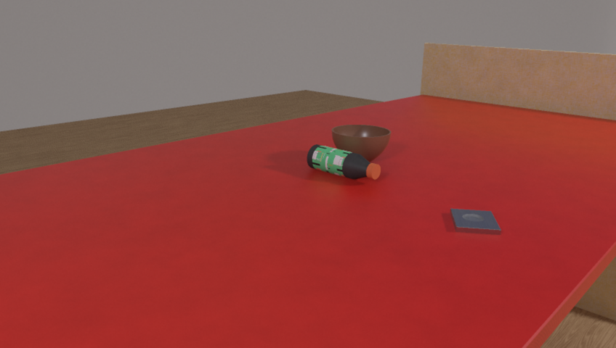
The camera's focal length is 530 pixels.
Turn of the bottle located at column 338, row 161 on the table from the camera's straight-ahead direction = 48 deg
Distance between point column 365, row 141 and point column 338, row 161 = 10 cm
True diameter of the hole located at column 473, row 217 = 3 cm
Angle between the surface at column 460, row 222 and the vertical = 89 deg
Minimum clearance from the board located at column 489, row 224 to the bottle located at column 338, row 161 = 18 cm
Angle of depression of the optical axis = 17 deg
